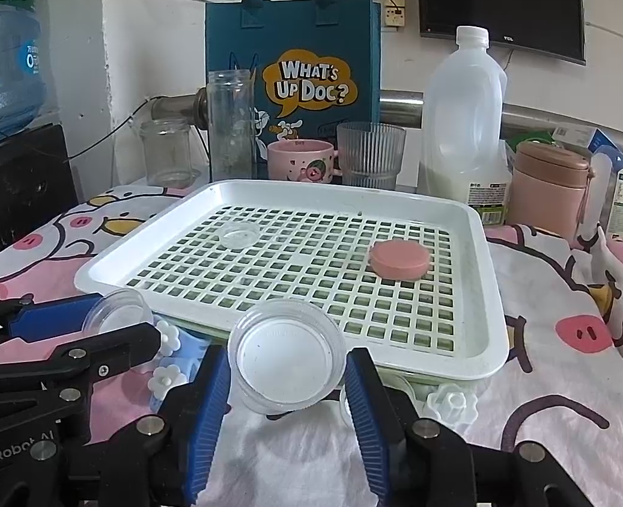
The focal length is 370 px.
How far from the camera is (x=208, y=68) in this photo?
19.42 inches

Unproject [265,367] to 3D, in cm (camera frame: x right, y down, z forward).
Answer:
(-1.6, 4.1, 12.6)

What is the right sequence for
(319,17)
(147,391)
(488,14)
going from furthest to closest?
1. (488,14)
2. (319,17)
3. (147,391)

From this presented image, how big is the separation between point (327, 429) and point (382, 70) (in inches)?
61.63

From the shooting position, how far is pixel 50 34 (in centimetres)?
49.1

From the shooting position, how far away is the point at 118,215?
43.0cm

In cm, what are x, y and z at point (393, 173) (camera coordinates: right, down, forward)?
(10.5, -10.1, 45.2)

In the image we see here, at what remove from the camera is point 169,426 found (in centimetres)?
7.3

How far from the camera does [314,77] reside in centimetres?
48.9

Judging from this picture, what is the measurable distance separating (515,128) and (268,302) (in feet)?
1.77

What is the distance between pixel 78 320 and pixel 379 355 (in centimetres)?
15.8

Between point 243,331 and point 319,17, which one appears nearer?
point 243,331

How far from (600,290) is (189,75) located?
838mm

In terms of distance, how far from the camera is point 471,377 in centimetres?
17.0

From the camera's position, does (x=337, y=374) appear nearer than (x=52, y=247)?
Yes

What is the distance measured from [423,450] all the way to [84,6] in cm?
74.6

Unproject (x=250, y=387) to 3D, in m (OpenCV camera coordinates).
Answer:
(-0.021, 0.047, 0.121)

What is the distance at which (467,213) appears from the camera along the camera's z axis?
1.156 ft

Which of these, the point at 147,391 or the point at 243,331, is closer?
the point at 243,331

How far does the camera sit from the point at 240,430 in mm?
179

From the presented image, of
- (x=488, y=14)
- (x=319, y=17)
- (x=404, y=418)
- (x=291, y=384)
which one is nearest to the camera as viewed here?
(x=404, y=418)

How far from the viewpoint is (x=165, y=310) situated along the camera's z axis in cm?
21.6

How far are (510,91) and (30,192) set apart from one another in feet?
5.48
